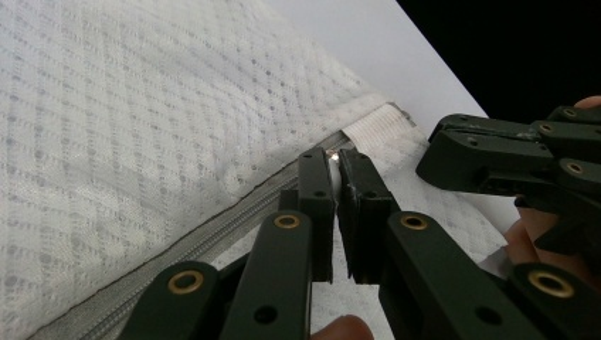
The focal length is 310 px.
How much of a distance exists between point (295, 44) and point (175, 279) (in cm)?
14.3

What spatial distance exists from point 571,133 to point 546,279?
9.4cm

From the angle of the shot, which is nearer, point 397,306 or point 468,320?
point 468,320

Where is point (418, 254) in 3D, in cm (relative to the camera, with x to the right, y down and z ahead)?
(2.3, 1.7, 6.1)

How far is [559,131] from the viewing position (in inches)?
4.75

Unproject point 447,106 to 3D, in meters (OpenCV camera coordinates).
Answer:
(0.125, -0.054, 0.262)

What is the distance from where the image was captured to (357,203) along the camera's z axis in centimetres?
7.9

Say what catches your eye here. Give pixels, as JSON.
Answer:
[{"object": "zipper", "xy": [213, 224]}]

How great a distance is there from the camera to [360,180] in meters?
0.089

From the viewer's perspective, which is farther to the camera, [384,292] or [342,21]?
[342,21]

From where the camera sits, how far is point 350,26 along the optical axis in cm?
22.4

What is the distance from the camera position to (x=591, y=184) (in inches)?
4.26

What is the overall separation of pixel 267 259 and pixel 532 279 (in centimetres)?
5.0

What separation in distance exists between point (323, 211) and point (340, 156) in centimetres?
3.3

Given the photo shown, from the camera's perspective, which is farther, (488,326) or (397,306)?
(397,306)

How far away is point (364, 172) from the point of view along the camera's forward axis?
0.095 metres

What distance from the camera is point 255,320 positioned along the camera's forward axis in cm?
4.8

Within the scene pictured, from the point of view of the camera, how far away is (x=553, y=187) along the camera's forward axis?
114 mm
